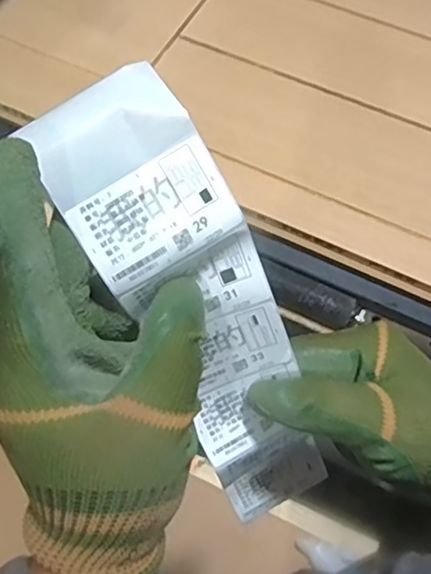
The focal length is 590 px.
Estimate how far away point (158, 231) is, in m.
0.258
